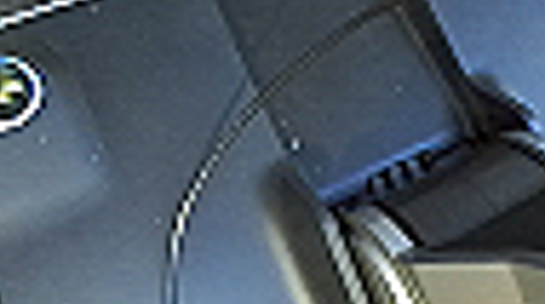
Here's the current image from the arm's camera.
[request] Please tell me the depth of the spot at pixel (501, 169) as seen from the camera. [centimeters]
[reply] 35.0 cm.
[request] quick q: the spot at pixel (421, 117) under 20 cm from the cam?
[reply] No.
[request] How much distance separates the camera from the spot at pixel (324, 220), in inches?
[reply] 15.1 in.
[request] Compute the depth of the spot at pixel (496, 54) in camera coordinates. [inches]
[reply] 18.8 in.
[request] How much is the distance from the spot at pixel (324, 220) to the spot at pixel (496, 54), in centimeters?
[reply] 25.0 cm.
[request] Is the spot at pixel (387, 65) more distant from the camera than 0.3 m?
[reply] Yes.
